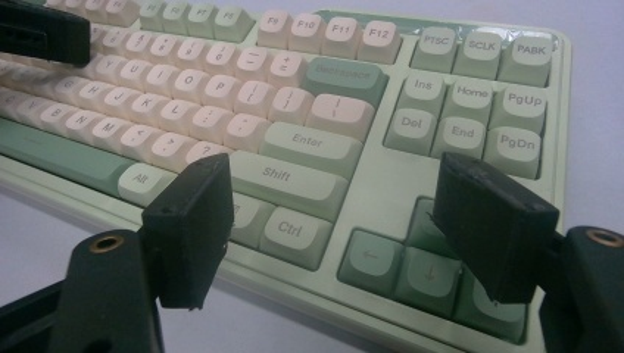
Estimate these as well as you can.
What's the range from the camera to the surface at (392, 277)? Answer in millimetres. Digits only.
101

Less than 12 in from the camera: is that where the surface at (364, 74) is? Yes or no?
yes

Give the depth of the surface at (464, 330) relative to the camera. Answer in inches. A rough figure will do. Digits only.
4

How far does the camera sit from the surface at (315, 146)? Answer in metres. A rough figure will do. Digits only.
0.13

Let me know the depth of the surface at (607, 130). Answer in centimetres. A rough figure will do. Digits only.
15

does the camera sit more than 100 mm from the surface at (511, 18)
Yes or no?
yes

